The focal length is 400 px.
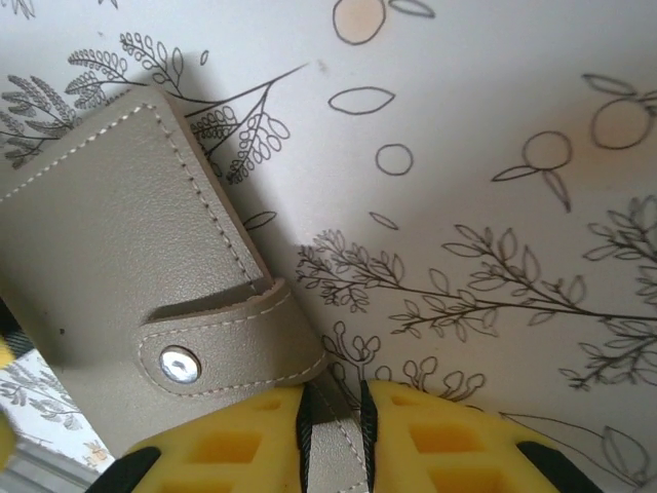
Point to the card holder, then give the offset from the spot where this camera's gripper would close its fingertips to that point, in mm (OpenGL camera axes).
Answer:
(123, 257), offset (-46, 33, 7)

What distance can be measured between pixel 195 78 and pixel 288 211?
0.032 meters

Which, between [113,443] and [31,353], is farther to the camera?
[31,353]

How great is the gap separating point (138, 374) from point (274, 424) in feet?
0.154

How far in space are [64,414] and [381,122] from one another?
0.196 meters

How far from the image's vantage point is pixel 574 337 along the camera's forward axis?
0.220 ft

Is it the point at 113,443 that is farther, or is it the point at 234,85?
the point at 113,443

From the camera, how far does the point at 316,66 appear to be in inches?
2.65

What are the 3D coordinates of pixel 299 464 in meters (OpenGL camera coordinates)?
(-0.006, -0.041, -0.074)

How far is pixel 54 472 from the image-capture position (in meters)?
0.210

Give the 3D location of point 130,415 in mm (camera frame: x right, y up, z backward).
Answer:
(-54, -45, -107)

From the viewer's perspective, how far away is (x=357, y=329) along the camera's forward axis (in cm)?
8.6

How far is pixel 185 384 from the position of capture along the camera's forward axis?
89 millimetres

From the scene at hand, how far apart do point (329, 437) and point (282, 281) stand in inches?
1.62

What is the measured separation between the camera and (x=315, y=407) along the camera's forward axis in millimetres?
93

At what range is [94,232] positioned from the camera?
8.6cm

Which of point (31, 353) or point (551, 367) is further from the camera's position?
point (31, 353)

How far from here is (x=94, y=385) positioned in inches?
4.18
